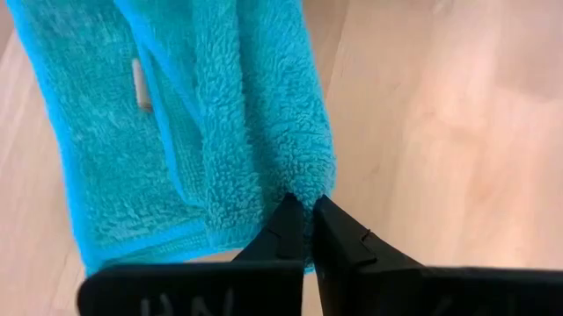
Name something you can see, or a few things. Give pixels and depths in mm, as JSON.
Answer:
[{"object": "teal towel", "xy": [220, 123], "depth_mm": 111}]

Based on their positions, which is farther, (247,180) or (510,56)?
(510,56)

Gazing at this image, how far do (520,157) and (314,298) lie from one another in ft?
0.458

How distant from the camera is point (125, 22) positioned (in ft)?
0.401

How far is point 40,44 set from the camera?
0.377 feet

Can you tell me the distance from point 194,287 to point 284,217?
0.164 feet

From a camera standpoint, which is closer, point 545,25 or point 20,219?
point 20,219

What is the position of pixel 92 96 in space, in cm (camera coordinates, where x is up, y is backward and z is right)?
(2.7, -11.8, -8.0)

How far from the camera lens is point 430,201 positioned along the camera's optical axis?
149mm

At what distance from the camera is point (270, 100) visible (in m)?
0.112

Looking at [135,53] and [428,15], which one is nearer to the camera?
[135,53]

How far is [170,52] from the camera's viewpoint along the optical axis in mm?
118

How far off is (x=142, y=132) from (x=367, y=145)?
10.5 centimetres

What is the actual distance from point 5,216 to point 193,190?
0.250ft

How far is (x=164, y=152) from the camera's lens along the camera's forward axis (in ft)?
0.393

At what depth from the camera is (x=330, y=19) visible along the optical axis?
0.467 ft

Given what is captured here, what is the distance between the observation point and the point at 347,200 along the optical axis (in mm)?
141

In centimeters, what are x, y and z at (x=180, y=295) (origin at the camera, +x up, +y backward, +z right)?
(-1.7, -3.5, -1.3)
